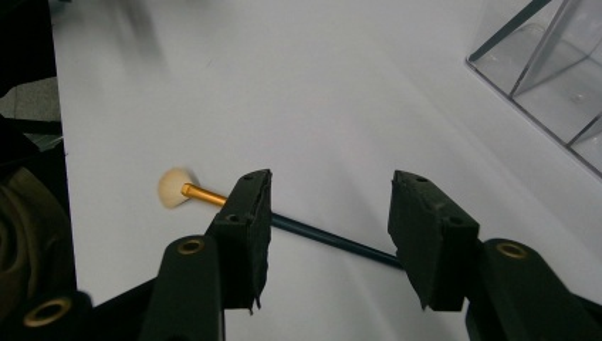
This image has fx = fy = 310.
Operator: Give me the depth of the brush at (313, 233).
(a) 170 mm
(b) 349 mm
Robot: (a)
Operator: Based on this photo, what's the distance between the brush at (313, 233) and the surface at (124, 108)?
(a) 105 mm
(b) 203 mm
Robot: (b)
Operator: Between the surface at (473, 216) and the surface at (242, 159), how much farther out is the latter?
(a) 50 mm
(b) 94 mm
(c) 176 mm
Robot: (a)
